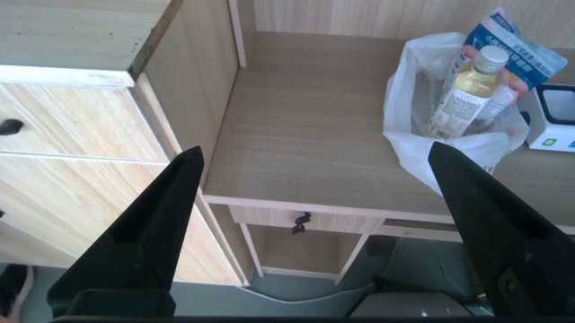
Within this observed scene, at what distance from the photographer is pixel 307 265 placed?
40.84 inches

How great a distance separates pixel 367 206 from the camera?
1.588 ft

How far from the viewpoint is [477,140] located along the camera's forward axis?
0.421 metres

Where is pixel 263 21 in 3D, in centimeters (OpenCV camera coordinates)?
(-5.8, -36.2, 73.6)

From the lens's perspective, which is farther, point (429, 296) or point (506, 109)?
point (429, 296)

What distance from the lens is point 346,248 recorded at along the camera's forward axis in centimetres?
89.2

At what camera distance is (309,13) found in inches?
27.93

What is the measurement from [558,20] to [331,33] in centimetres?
49.7

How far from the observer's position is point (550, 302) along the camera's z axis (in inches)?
2.80

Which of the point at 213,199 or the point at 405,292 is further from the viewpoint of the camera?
the point at 405,292

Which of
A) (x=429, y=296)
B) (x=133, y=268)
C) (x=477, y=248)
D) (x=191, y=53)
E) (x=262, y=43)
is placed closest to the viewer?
(x=133, y=268)

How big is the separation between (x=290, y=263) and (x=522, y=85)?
0.813 m

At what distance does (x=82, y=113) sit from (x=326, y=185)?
0.354m

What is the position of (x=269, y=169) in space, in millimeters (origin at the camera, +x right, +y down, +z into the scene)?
(-32, 1, 524)

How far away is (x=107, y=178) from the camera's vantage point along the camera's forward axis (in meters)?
0.447

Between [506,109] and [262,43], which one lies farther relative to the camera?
[262,43]

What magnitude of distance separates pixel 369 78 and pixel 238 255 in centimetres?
57.2

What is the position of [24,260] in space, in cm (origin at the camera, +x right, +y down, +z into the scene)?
(-97.0, 33.9, 110.8)

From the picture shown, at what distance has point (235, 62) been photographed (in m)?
0.650

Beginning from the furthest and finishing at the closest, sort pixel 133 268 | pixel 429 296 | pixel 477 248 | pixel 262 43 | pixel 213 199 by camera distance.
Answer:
1. pixel 429 296
2. pixel 262 43
3. pixel 213 199
4. pixel 477 248
5. pixel 133 268

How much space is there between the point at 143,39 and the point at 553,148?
680 mm

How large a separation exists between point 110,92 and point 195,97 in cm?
15.2

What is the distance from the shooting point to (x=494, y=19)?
50.0 cm
